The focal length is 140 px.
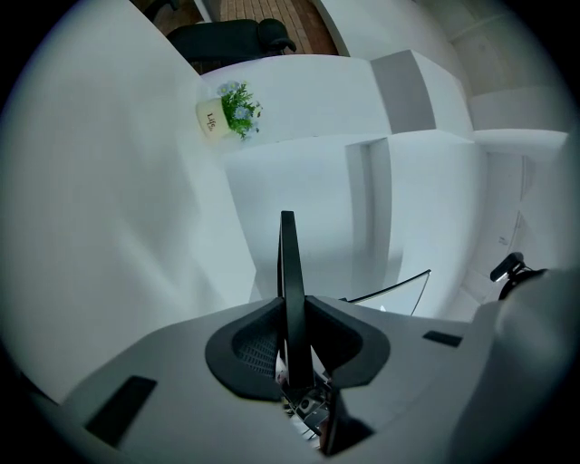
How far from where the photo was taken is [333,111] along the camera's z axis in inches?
15.82

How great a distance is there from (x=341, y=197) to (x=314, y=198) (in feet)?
0.473

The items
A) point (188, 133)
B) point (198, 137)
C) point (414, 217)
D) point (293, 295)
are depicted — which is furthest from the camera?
point (414, 217)

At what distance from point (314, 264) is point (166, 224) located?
740 mm

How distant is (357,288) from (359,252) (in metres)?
0.307

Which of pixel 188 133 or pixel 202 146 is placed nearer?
pixel 188 133

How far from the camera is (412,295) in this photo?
0.608 metres

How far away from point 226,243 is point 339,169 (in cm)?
61.8

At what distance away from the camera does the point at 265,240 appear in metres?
0.725

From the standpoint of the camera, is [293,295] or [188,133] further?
[188,133]

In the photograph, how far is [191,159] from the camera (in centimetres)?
25.8

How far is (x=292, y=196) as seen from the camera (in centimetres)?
66.3

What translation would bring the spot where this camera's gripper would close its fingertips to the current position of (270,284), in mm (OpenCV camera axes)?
(-140, 279, 707)

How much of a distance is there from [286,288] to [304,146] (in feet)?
2.180

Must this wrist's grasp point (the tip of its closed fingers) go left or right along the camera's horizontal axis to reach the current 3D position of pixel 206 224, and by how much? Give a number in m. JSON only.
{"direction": "left", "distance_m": 0.215}

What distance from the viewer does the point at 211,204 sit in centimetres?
33.8

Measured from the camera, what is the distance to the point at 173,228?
192 mm

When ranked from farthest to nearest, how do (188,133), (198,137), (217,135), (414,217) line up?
(414,217) > (217,135) > (198,137) > (188,133)

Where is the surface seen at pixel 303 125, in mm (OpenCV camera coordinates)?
(41, -377, 415)

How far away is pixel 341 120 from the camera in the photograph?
0.415 m

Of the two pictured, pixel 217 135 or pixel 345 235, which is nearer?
pixel 217 135

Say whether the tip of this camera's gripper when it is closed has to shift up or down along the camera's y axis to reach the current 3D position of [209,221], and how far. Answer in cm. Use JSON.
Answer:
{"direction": "up", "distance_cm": 7.8}

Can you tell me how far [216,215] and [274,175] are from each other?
36.9 cm

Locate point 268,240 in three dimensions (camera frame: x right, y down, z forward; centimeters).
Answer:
(-12.3, 5.1, 72.6)

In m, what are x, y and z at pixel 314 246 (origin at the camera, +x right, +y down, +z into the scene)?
(0.132, 0.090, 0.762)

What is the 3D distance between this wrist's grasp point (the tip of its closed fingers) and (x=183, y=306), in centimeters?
20.8

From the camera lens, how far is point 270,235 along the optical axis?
2.356ft
